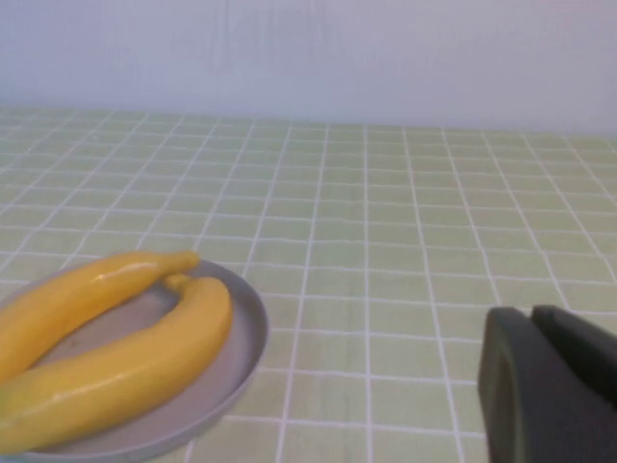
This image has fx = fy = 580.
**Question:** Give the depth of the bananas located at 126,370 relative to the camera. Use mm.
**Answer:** About 310 millimetres.

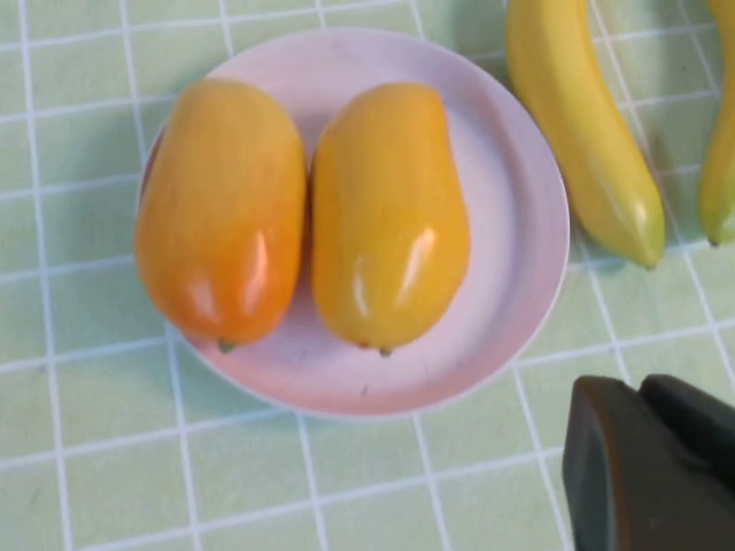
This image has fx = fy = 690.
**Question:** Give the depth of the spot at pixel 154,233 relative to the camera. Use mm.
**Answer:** About 258 millimetres.

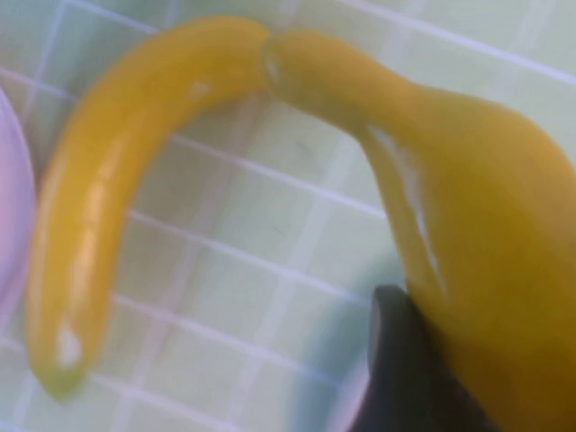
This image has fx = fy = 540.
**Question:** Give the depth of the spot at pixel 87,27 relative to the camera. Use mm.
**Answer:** About 257 millimetres.

